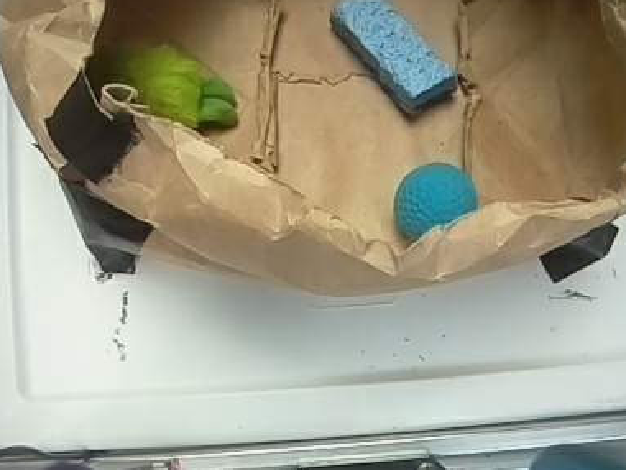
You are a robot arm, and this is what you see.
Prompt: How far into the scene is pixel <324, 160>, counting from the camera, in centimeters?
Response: 29.5 centimeters

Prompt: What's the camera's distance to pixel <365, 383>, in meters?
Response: 0.281 meters

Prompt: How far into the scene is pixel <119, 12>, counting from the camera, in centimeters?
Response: 30.4 centimeters

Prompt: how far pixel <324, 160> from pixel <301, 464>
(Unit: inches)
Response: 6.3 inches

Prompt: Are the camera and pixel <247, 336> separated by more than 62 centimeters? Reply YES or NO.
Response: NO

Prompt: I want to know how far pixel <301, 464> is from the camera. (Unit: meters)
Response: 0.269 meters

